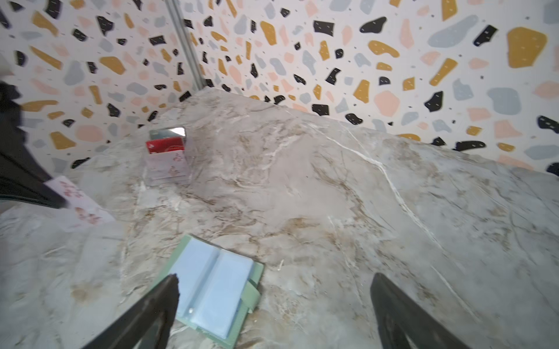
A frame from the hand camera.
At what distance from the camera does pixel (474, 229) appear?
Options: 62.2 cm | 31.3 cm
31.3 cm
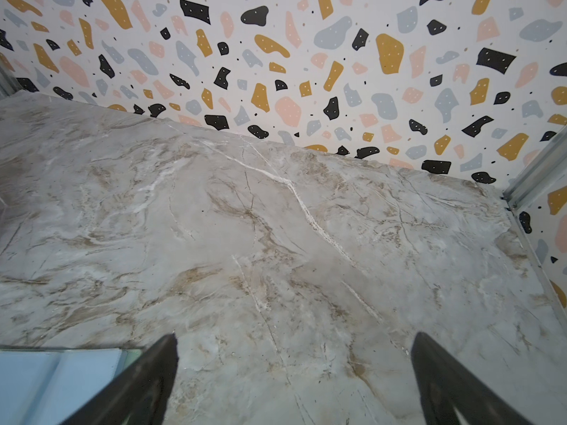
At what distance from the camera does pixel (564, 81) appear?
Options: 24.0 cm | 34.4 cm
34.4 cm
